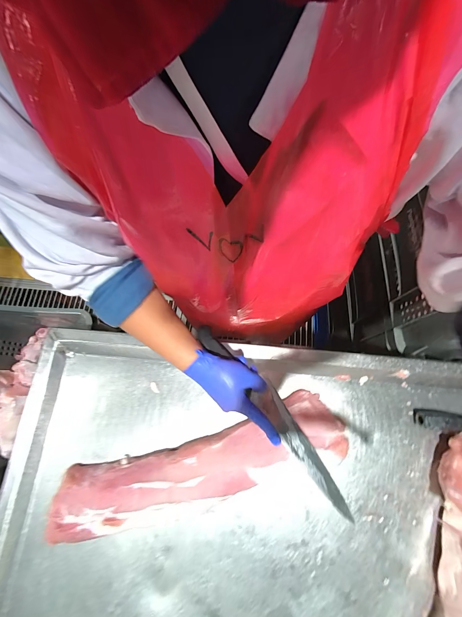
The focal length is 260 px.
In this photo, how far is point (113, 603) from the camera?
1.475ft

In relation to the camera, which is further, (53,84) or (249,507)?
(249,507)

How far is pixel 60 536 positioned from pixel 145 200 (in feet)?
1.908

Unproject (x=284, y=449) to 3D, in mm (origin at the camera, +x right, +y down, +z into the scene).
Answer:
(90, 239, 440)

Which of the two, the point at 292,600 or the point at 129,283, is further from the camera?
the point at 292,600

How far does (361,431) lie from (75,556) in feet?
1.882

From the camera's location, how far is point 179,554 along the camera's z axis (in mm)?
462

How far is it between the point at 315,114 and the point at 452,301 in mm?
181

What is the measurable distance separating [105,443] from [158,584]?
0.255 metres

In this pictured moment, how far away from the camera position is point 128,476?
1.524 feet

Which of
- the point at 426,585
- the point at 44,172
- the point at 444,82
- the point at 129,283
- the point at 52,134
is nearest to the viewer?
the point at 444,82

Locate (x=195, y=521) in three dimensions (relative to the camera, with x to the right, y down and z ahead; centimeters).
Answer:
(-6.2, 37.1, 45.3)

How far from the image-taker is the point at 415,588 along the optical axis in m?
0.441

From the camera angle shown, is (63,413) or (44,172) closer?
(44,172)

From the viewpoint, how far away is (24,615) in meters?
0.441

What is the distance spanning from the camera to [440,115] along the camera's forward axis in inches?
6.80

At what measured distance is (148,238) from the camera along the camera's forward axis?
271 mm

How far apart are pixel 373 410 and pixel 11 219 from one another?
63.7cm

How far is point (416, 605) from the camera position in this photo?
43.5cm

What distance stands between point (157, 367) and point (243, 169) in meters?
0.450

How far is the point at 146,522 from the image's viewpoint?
1.443 ft

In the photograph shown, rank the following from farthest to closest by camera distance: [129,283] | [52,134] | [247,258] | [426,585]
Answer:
[426,585] > [129,283] > [247,258] > [52,134]

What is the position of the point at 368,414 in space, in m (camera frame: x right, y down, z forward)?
(0.268, 0.206, 0.503)
